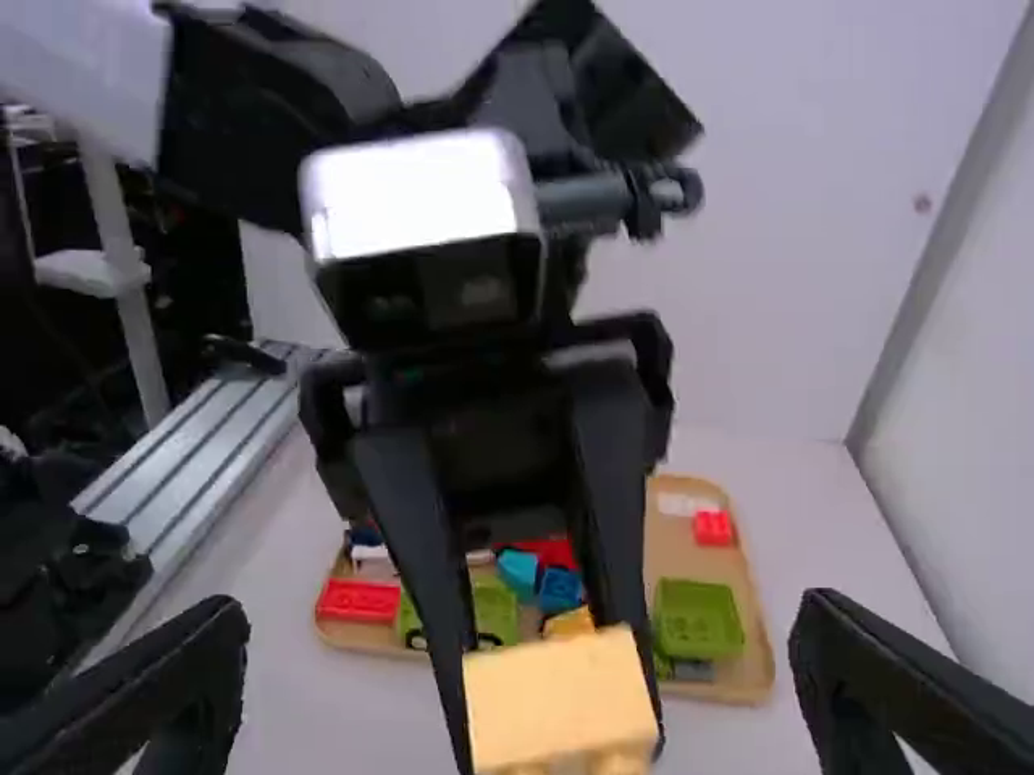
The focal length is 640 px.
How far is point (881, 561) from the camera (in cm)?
63.8
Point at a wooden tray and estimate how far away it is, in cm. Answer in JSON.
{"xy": [745, 678], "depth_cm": 50.5}
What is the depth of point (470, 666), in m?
0.116
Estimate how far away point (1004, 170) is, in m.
0.611
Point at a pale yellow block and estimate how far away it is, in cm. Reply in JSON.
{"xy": [566, 701], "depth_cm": 11.2}
